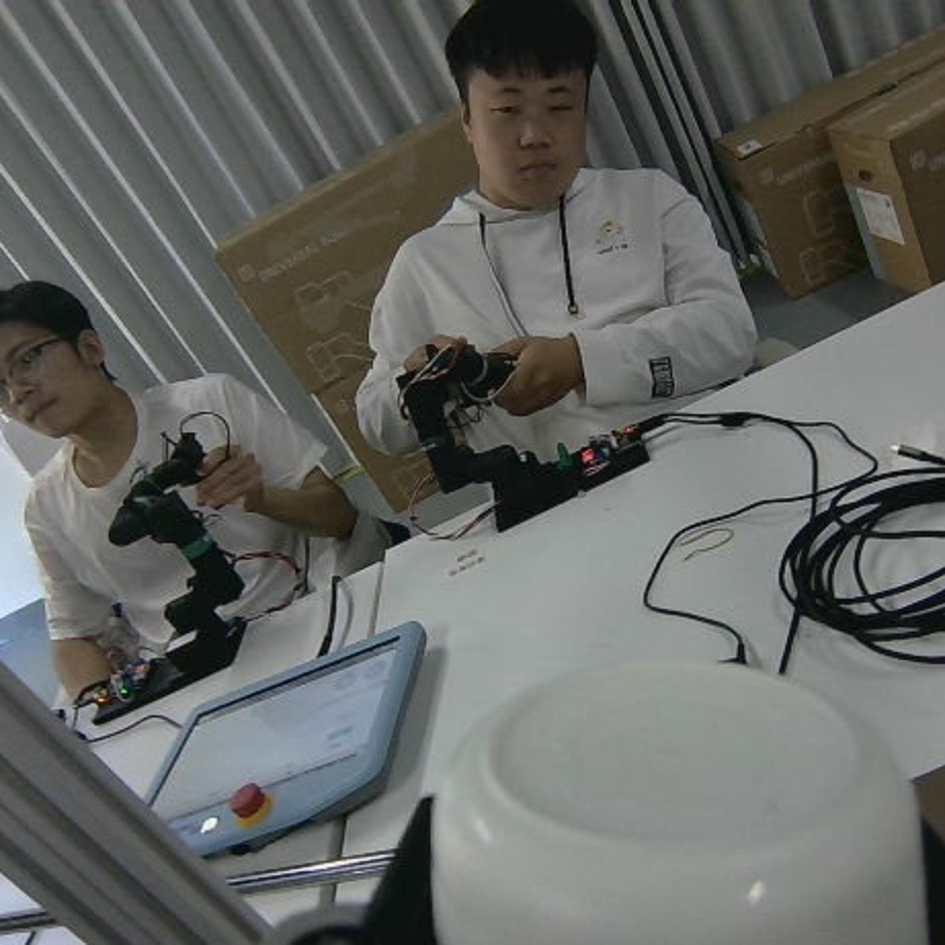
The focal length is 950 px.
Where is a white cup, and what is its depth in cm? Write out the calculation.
Location: (648, 820)
Edge pixels: (433, 823), (917, 823)
Span in pixels = 917 − 433 = 484 px
True span ≈ 5.7 cm
Distance from the camera = focal length × true span / span in pixels = 950 × 5.7 / 484 = 11.2 cm
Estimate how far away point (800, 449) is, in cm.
97.4
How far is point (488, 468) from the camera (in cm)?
111.1
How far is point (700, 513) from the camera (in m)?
0.961
